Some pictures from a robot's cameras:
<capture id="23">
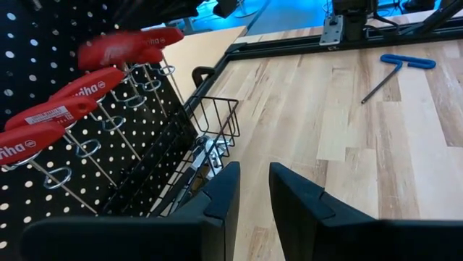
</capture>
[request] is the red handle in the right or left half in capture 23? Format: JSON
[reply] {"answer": "left"}
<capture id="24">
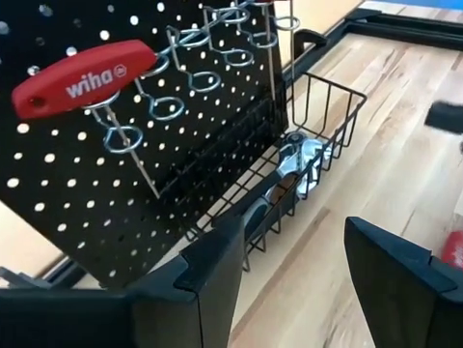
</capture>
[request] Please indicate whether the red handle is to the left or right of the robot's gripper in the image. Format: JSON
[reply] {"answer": "right"}
